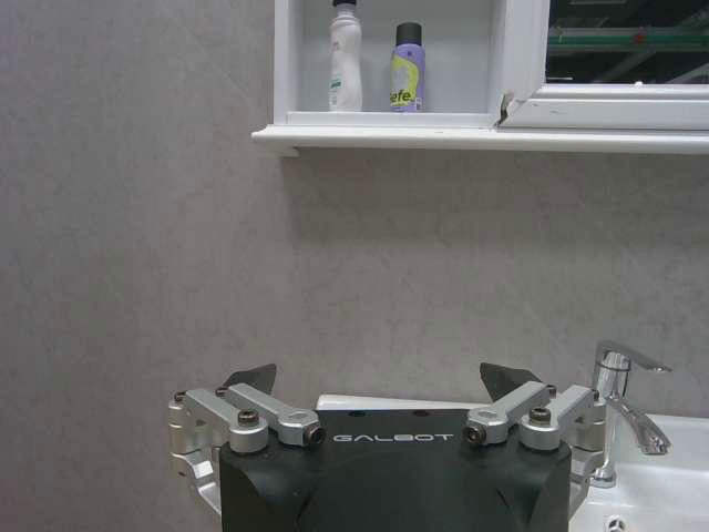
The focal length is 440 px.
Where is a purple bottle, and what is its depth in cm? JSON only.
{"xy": [410, 54], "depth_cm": 54.3}
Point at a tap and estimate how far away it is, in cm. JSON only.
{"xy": [616, 359], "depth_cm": 52.6}
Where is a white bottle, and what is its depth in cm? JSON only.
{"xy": [346, 28], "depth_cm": 54.2}
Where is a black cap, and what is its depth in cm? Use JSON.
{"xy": [410, 32], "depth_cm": 54.2}
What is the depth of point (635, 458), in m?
0.586
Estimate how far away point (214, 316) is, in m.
0.675
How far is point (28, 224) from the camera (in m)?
0.683
